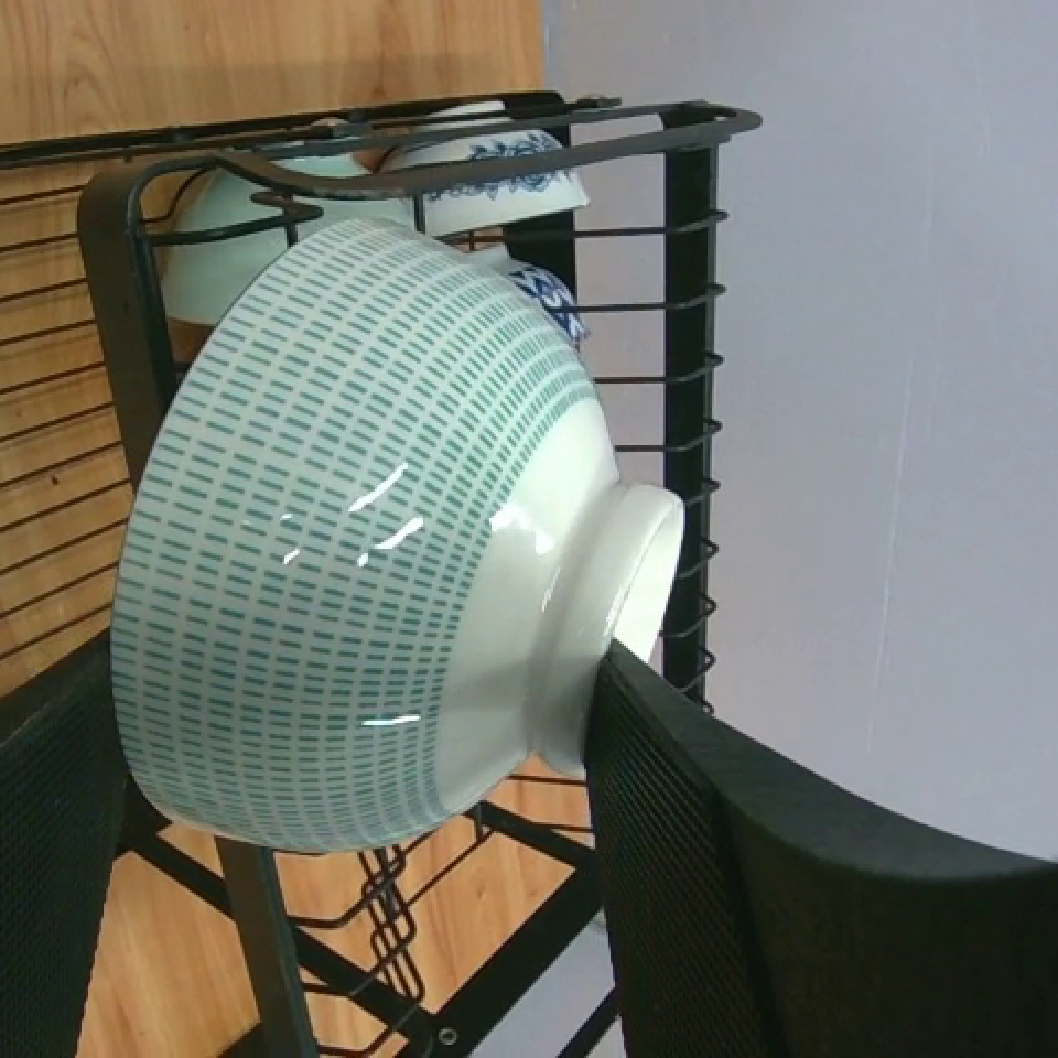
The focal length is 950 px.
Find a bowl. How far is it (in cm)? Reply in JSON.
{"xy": [397, 552], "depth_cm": 11.9}
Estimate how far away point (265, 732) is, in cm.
12.2
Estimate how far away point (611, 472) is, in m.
0.146
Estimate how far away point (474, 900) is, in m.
0.765
